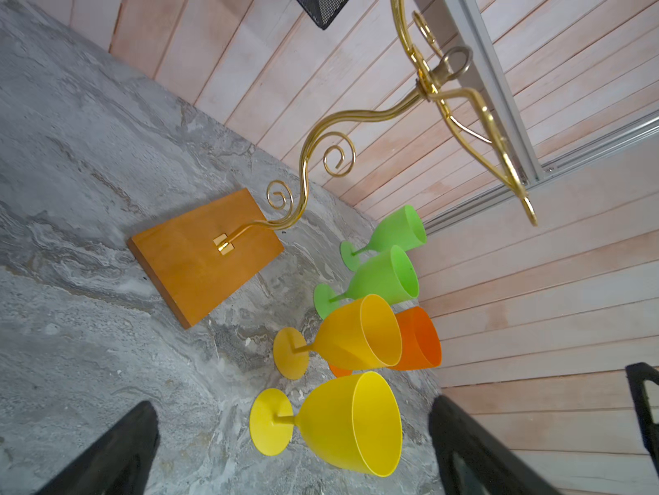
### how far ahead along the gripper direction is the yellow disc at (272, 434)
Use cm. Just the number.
15.9

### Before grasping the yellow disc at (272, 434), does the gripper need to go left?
Yes.

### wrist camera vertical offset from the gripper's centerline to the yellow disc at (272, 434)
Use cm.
26.9 down

